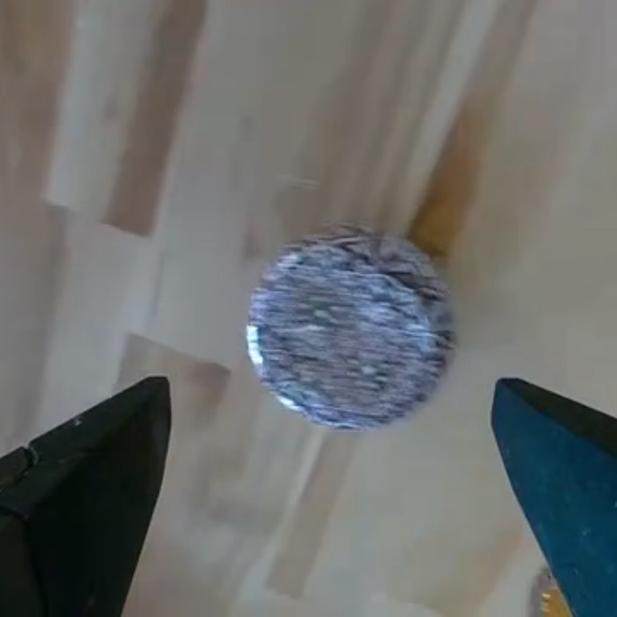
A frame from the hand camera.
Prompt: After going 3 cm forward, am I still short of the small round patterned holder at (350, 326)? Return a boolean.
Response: true

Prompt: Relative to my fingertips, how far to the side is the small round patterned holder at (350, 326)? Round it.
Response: 1 cm to the right

